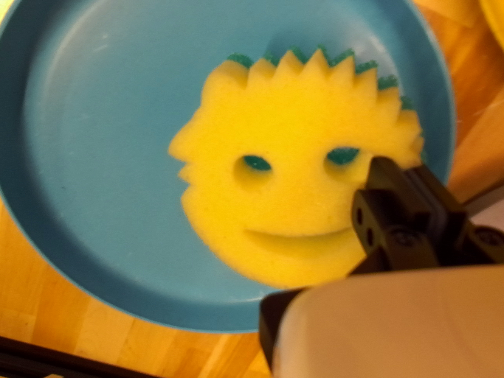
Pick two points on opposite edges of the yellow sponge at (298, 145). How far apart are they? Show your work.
Real size: about 9.8 cm
Edges: (227, 264), (352, 56)
Apparent size = sqrt((352 - 227)^2 + (264 - 56)^2) = 243 px
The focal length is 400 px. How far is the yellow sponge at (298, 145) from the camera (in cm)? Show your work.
Depth = focal length * real size / apparent size = 400 * 9.8 / 243 = 16.1 cm
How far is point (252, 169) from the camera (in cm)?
17.0
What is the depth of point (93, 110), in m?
0.226
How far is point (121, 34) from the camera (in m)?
0.206
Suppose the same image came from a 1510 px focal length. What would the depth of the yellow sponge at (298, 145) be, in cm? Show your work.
Depth = focal length * real size / apparent size = 1510 * 9.8 / 243 = 60.9 cm
